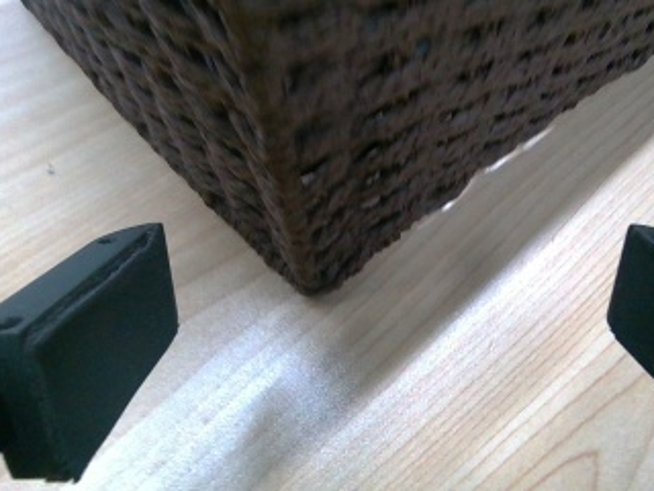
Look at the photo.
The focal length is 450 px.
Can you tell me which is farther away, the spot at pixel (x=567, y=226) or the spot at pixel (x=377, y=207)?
spot at pixel (x=567, y=226)
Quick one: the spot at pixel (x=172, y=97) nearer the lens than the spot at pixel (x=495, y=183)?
Yes.
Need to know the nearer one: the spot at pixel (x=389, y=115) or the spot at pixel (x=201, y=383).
spot at pixel (x=389, y=115)
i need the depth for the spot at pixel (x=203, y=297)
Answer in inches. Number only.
6
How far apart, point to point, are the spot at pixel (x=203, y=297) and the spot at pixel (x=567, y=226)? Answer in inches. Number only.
5
